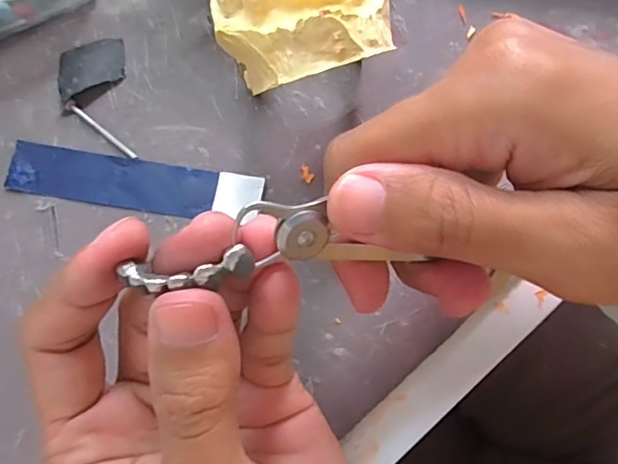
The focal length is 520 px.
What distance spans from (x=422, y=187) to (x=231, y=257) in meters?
0.046

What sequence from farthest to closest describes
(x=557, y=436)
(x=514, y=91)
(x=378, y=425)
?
(x=557, y=436), (x=378, y=425), (x=514, y=91)

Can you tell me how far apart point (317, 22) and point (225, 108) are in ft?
0.289

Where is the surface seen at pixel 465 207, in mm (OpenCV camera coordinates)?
(35, -6, 111)

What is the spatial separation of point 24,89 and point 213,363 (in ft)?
0.577

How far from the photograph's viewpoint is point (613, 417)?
37.7 cm

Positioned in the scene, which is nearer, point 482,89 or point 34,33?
point 482,89

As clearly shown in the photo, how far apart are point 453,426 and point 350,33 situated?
36.8 cm

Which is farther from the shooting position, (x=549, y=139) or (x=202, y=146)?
(x=202, y=146)

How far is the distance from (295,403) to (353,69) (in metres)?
0.141

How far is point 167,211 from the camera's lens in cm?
21.8

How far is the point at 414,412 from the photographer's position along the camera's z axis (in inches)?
7.72

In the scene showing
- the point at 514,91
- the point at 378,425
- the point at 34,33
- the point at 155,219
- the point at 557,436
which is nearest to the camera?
the point at 514,91

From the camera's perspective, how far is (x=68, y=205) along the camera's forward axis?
0.221 metres

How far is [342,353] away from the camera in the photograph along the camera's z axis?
20.1cm

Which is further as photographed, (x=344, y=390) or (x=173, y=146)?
(x=173, y=146)

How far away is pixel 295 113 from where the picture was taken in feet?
0.734

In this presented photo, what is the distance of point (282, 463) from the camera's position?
16.8 cm

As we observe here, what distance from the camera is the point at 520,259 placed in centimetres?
11.0

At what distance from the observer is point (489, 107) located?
107mm

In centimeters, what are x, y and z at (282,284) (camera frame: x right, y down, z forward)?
(-0.6, 1.3, 13.2)

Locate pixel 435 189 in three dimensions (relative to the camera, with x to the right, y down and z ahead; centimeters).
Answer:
(2.9, -0.9, 11.4)

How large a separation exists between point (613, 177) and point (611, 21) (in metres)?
0.164
